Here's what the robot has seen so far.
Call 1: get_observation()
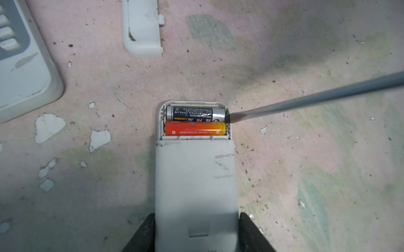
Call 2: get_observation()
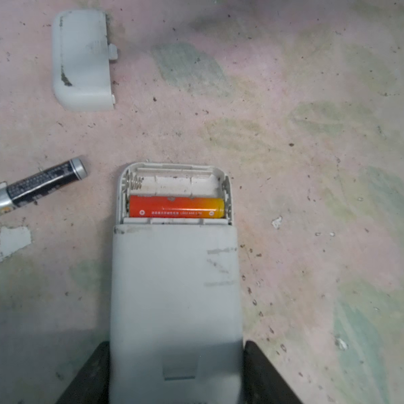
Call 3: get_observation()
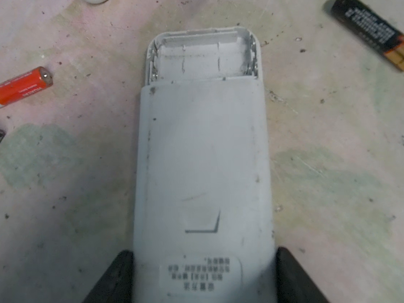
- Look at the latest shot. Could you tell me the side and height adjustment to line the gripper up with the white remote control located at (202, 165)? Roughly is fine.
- right 0 cm, up 3 cm
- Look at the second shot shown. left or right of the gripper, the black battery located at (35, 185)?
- left
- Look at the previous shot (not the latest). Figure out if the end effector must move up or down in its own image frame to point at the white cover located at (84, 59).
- up
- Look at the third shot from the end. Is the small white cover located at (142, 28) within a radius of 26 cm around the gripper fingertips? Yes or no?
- yes
